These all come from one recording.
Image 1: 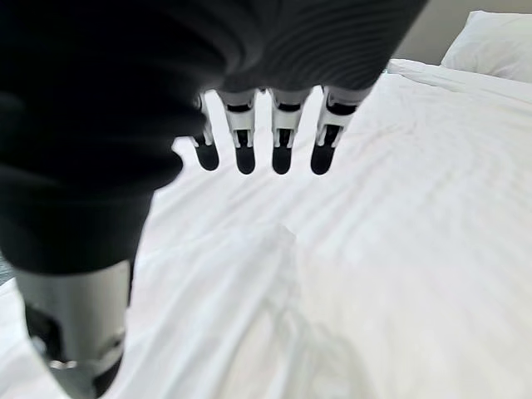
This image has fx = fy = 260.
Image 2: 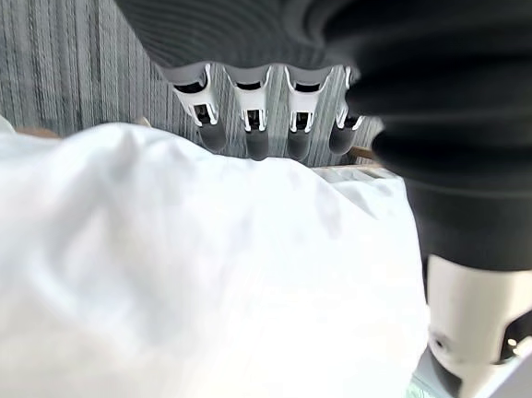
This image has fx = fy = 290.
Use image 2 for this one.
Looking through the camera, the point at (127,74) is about 23.6 inches away.
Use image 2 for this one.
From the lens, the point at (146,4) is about 2.7 inches away.
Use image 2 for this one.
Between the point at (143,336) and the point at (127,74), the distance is 23.2 inches.
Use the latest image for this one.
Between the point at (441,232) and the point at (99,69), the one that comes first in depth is the point at (441,232).
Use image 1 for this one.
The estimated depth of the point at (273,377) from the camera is 7.7 inches.
